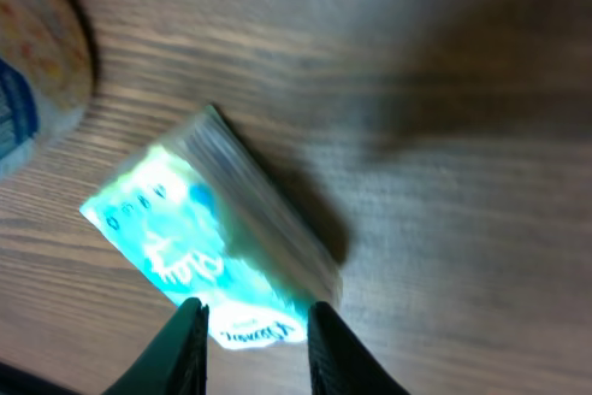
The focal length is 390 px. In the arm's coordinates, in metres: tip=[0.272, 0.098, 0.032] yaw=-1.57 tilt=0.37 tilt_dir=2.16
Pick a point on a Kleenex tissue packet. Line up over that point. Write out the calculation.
Kleenex tissue packet: pixel (190, 210)
Spot straight below the gripper: (292, 254)
Error right in the picture ≈ -0.027 m
Error up in the picture ≈ 0.015 m
Picture right, in the arm's axes = (cos(yaw), sin(yaw)) = (cos(-1.57), sin(-1.57)) = (0.001, -1.000)
Picture up, in the arm's axes = (-sin(yaw), cos(yaw)) = (1.000, 0.001)
Move = error right × picture right + error up × picture up = -0.027 × (0.001, -1.000) + 0.015 × (1.000, 0.001) = (0.015, 0.027) m
Target = tip + move = (0.272, 0.098) + (0.015, 0.027) = (0.287, 0.125) m
Distance to move = √(0.015² + 0.027²) = 0.031 m
Already lined up (within 0.02 m)? 0.031 ≥ 0.02, so no
